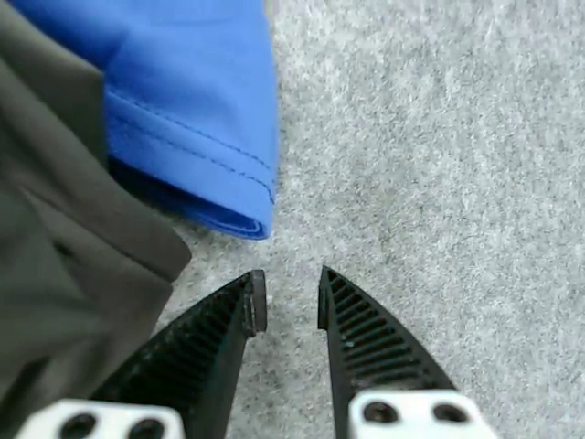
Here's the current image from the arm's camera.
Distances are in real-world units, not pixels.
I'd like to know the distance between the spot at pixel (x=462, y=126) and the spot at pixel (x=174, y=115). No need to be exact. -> 12 centimetres
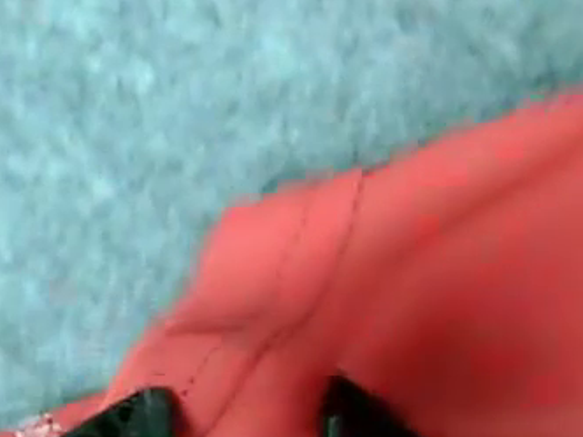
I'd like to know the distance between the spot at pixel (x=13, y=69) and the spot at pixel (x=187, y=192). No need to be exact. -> 3 centimetres
